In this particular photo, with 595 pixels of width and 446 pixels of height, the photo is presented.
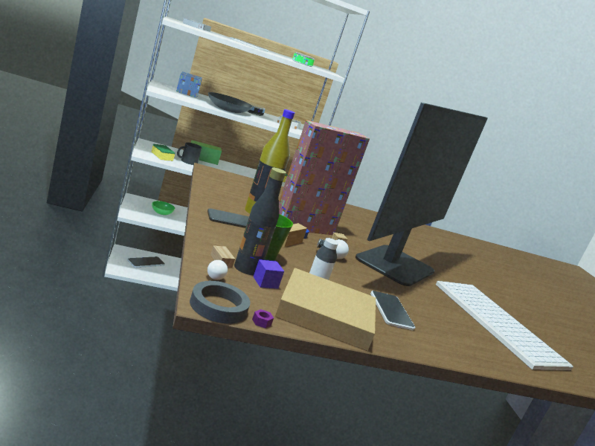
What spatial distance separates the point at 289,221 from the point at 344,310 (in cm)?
29.5

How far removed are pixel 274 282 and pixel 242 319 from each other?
16.9 centimetres

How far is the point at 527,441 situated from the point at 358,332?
1352mm

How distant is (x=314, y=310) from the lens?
1.02 m

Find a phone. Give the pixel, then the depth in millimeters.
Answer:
(393, 311), 1205 millimeters

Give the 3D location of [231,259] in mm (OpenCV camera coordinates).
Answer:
(-140, 78, 1156)

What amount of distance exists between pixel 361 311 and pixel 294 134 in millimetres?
1260

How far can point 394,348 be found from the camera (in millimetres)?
1066

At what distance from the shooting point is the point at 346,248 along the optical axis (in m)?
1.39

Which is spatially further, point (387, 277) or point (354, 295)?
point (387, 277)

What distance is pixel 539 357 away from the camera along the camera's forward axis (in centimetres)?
120.4

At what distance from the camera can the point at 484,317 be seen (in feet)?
4.34

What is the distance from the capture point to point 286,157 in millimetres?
1481

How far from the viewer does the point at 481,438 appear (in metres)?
2.09

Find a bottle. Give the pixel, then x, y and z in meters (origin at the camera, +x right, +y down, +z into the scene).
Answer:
(325, 259), at (0.061, 0.081, 1.195)

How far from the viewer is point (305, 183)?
1.45 meters

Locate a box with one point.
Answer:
[321,176]

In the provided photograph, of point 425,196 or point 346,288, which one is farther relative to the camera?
point 425,196

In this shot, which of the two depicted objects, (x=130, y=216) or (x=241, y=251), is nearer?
(x=241, y=251)

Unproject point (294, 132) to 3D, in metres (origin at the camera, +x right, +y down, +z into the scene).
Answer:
(-0.014, -0.370, 2.224)
